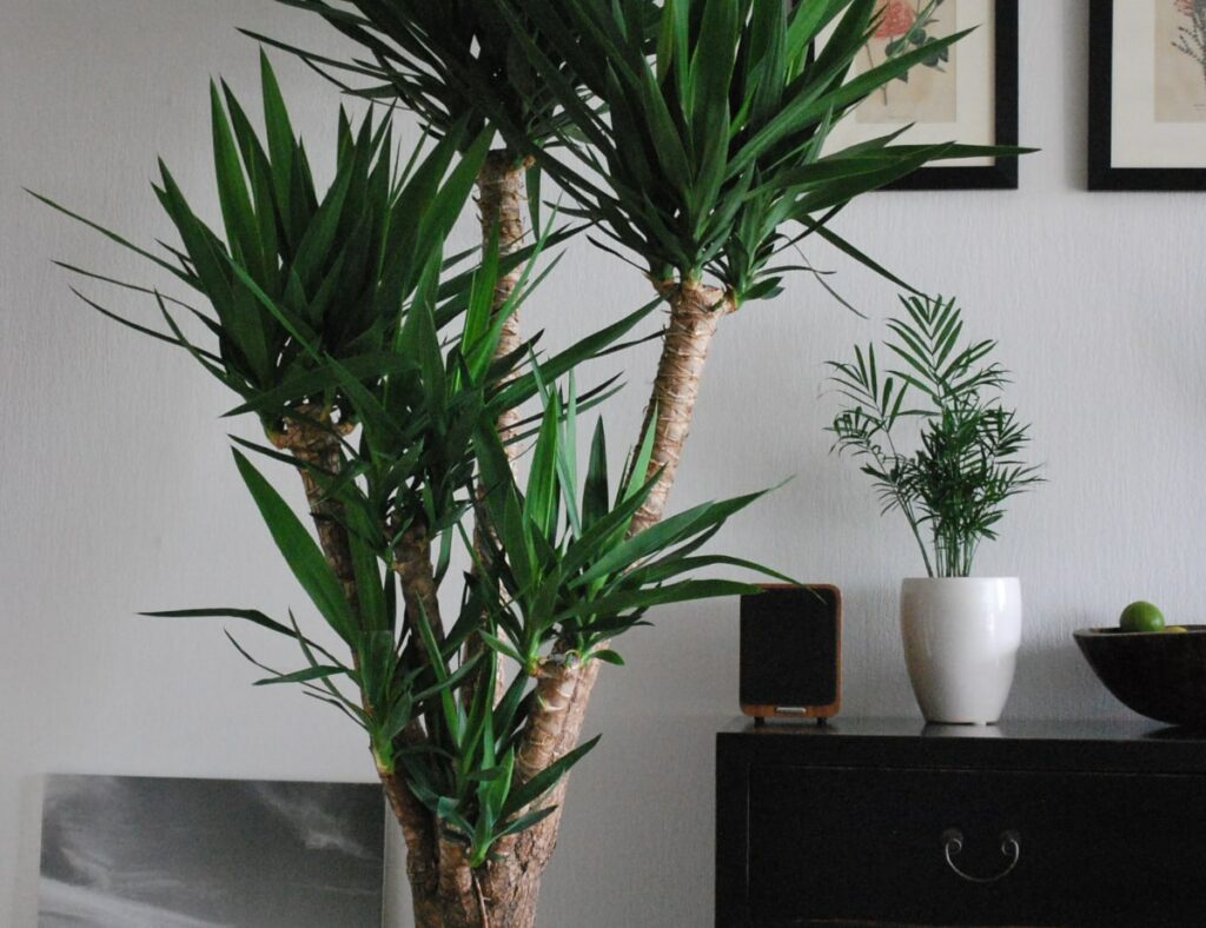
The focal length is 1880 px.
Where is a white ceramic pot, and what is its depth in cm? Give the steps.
Location: (961, 645)
Endpoints: (960, 577), (962, 723)
Span in the image = √((962 − 960)² + (723 − 577)²) = 146 px
Actual span ≈ 17.0 cm
Depth = focal length × actual span ÷ span in the image = 1880 × 17.0 ÷ 146 = 218.9 cm
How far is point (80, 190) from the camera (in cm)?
254.5
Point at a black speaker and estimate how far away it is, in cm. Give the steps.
Location: (792, 653)
Endpoints: (788, 715), (795, 585)
Span in the image = √((795 − 788)² + (715 − 585)²) = 130 px
Actual span ≈ 15.2 cm
Depth = focal length × actual span ÷ span in the image = 1880 × 15.2 ÷ 130 = 219.8 cm
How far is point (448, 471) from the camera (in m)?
1.859
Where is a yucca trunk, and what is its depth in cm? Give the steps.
Location: (509, 242)
Endpoints: (499, 150), (511, 456)
Span in the image = √((511 − 499)² + (456 − 150)²) = 306 px
Actual span ≈ 33.4 cm
Depth = focal length × actual span ÷ span in the image = 1880 × 33.4 ÷ 306 = 205.2 cm
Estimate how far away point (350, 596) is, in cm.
188.9
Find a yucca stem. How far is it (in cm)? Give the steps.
Location: (680, 384)
Endpoints: (636, 534), (701, 284)
Span in the image = √((701 − 636)² + (534 − 284)²) = 258 px
Actual span ≈ 26.1 cm
Depth = focal length × actual span ÷ span in the image = 1880 × 26.1 ÷ 258 = 190.2 cm
